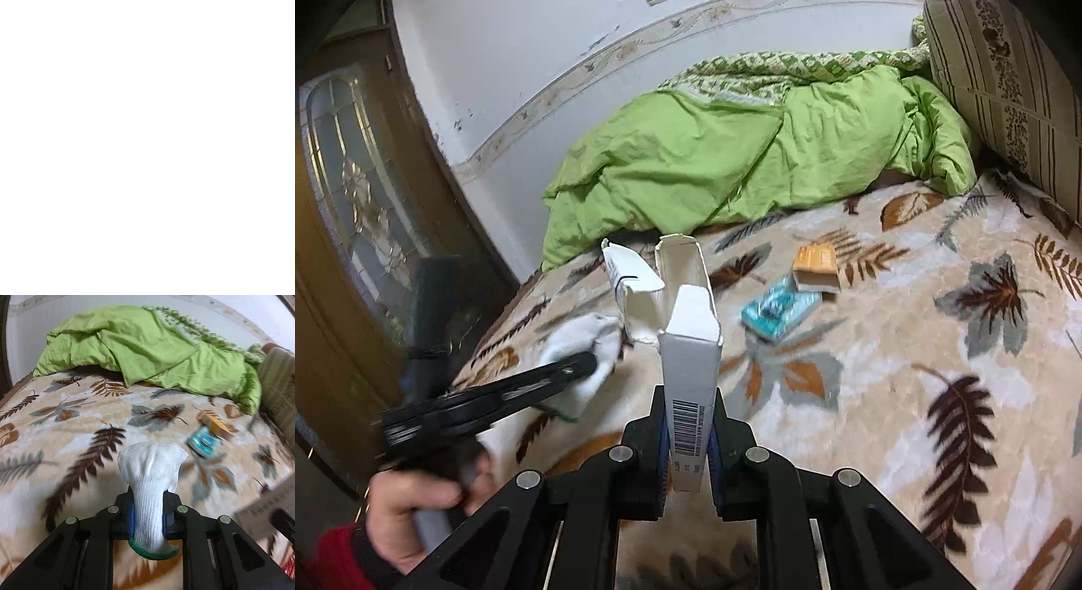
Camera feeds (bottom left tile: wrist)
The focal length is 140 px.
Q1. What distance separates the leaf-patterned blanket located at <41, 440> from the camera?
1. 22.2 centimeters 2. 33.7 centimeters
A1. 1

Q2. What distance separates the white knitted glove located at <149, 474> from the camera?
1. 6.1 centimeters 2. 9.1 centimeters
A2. 2

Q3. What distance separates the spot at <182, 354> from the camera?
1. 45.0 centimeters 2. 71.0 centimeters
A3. 1

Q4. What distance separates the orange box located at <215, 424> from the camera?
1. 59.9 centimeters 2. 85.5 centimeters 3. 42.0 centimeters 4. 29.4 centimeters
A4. 4

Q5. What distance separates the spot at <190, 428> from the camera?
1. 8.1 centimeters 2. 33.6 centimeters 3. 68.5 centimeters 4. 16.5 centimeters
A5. 2

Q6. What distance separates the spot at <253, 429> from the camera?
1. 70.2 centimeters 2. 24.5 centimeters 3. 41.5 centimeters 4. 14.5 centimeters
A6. 3

